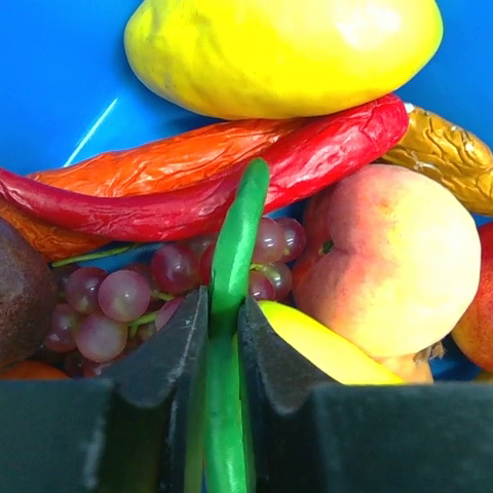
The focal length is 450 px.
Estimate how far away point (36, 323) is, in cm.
12.8
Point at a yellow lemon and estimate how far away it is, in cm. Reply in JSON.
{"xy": [241, 59], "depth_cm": 14.5}
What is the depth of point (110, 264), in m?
0.182
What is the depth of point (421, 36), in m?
0.140
